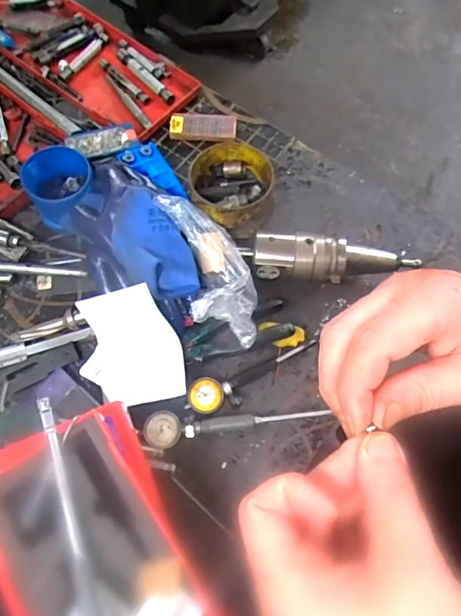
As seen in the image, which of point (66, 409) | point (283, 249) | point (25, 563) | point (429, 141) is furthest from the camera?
point (429, 141)

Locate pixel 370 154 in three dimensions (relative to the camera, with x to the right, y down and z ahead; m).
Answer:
(0.477, -0.521, 1.514)

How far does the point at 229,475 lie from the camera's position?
49.6cm

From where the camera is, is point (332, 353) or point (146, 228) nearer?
point (332, 353)

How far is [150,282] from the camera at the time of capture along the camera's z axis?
481mm

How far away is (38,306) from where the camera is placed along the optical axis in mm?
566

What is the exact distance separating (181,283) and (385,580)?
375 mm

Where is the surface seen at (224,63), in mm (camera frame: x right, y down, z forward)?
(-21, -914, 1670)

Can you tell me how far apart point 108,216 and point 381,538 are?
0.428 metres

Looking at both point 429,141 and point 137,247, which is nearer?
point 137,247

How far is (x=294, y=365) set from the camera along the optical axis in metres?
0.541

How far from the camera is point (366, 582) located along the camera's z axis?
178mm

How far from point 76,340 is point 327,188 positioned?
397mm

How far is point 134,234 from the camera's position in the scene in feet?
1.673

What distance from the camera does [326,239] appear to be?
545 mm

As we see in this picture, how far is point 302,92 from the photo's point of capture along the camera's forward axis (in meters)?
1.625

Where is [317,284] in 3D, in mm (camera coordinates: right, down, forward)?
(114, -31, 579)

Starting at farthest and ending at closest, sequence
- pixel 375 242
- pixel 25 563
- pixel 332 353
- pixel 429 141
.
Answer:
pixel 429 141
pixel 375 242
pixel 25 563
pixel 332 353

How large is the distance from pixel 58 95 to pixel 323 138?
3.721 feet

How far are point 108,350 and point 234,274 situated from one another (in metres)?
0.177

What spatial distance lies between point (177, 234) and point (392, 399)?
1.175 feet

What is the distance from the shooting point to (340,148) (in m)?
1.543

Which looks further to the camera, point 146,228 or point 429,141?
point 429,141
